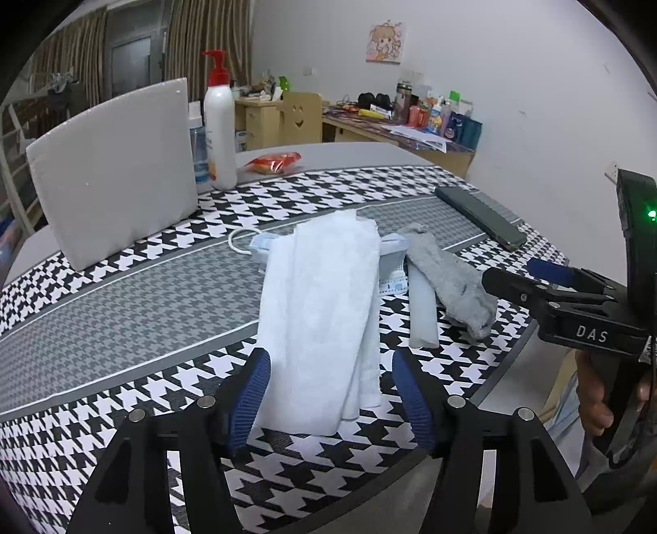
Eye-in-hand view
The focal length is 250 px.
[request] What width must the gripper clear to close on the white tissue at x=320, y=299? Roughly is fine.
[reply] Around 69 mm
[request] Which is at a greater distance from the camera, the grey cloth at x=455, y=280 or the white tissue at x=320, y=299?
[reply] The grey cloth
